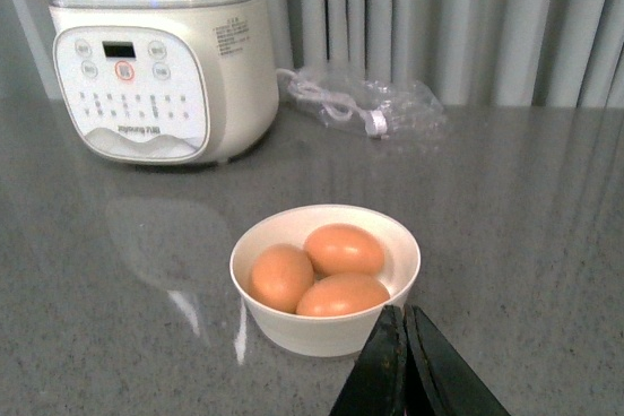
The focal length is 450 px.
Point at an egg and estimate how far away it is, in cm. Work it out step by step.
Location: (348, 293)
Edges: (300, 301), (385, 287)
Size in pixels = sqrt((385 - 300)**2 + (301 - 287)**2) = 86 px
Real size ~ 5.1 cm
Distance from the camera = focal length * real size / size in pixels = 450 * 5.1 / 86 = 26.7 cm
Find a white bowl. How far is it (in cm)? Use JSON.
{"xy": [313, 336], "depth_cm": 24.7}
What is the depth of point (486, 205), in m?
0.43
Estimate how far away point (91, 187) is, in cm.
46.6
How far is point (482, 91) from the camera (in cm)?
71.3
